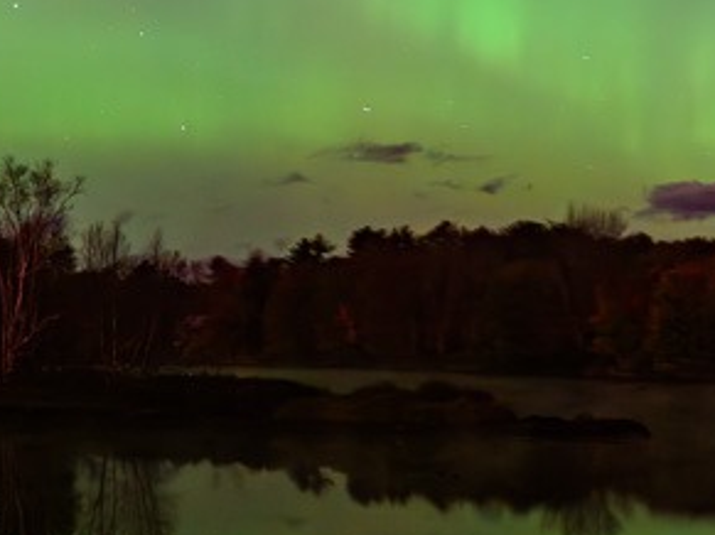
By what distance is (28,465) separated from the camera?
1633 inches

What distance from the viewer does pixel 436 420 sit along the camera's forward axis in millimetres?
59425

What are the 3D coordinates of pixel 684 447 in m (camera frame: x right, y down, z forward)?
(11.06, 6.18, 52.19)

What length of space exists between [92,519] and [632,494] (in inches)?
562

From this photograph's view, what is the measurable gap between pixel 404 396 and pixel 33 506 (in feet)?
114

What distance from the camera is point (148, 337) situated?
77176 millimetres

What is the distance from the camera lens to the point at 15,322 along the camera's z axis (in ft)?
226

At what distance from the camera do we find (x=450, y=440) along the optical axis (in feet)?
173

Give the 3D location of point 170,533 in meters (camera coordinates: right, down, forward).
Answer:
(-3.71, 5.24, 28.95)

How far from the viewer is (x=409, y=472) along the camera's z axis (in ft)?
136

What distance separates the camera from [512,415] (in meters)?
61.4

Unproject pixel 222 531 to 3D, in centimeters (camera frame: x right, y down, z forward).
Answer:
(-275, 528, 2954)

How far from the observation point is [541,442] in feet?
171

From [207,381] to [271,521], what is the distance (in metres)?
41.2

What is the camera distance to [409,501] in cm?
3511
